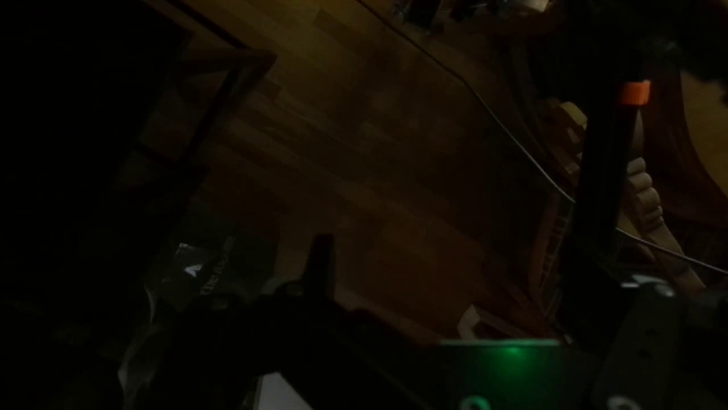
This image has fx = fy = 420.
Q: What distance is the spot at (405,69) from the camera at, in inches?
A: 50.0in
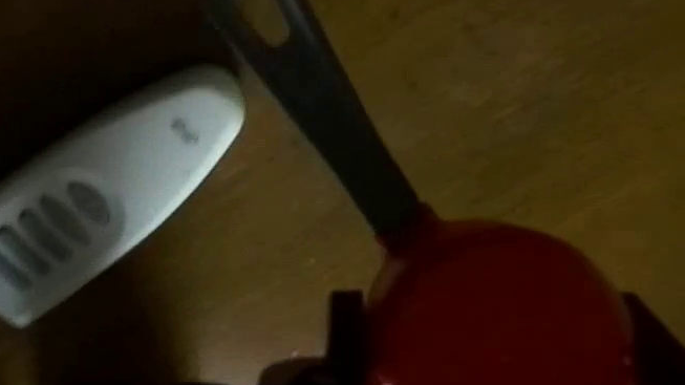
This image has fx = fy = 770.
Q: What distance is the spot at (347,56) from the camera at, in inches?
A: 12.3in
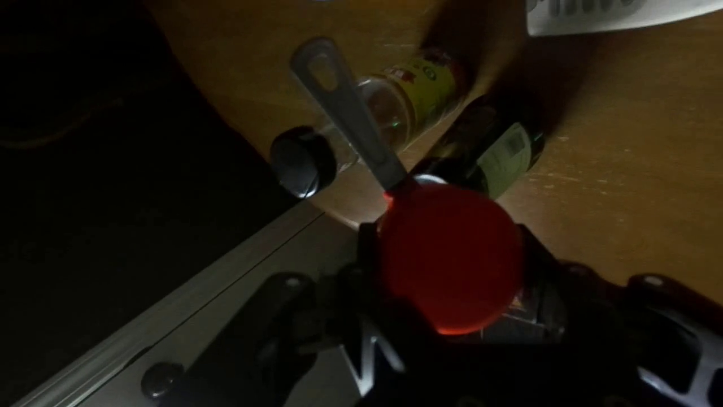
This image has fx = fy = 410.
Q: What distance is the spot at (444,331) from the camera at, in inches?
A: 5.7in
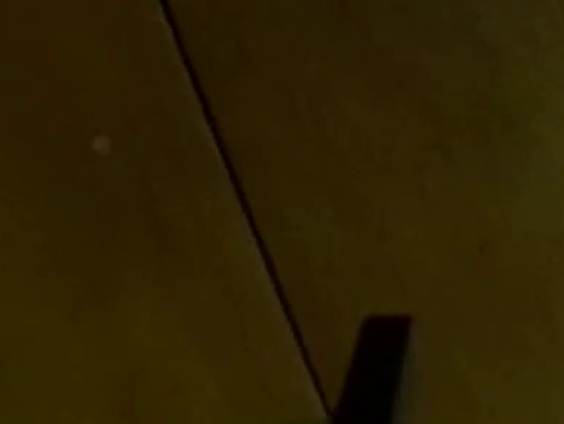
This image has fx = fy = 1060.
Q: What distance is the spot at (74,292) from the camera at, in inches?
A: 14.3in
